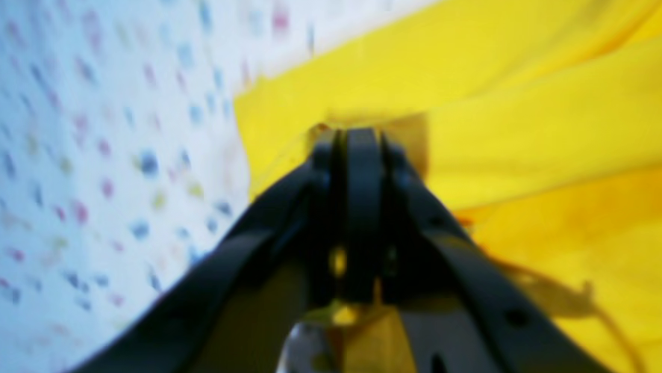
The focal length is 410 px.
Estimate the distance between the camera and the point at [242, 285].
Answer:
Approx. 7.1 centimeters.
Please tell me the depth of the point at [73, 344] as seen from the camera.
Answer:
Approx. 25.2 centimeters.
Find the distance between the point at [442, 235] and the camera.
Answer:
Approx. 8.0 centimeters.
